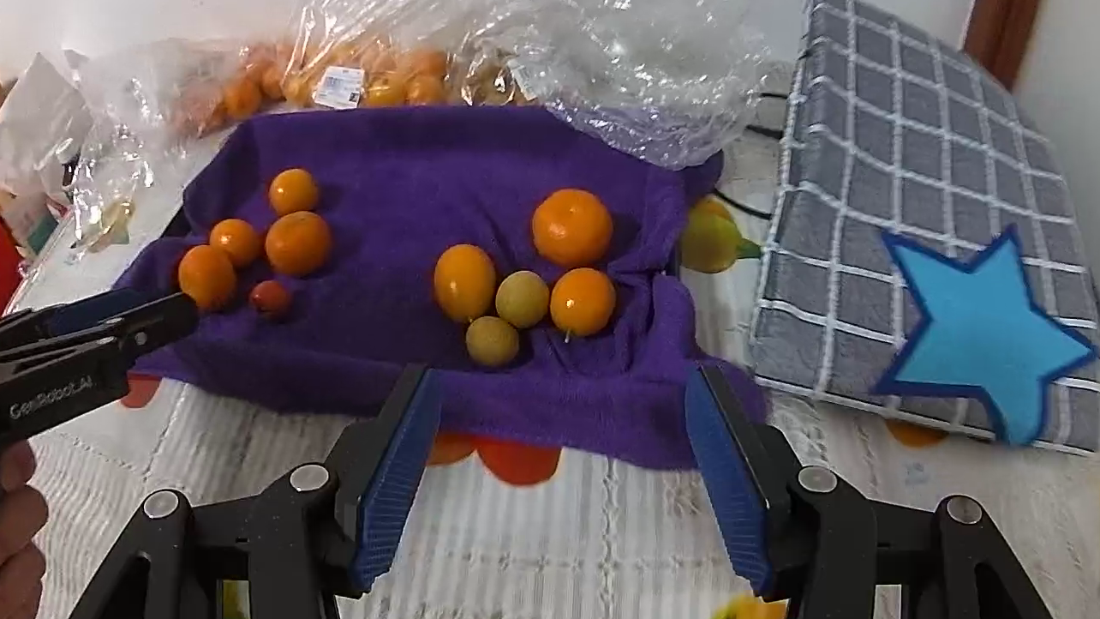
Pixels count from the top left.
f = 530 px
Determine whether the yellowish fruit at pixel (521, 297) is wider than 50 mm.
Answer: No
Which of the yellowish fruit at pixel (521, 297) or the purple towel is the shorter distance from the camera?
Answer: The yellowish fruit
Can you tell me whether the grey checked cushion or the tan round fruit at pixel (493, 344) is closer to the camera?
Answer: The tan round fruit
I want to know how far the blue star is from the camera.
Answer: ~216 mm
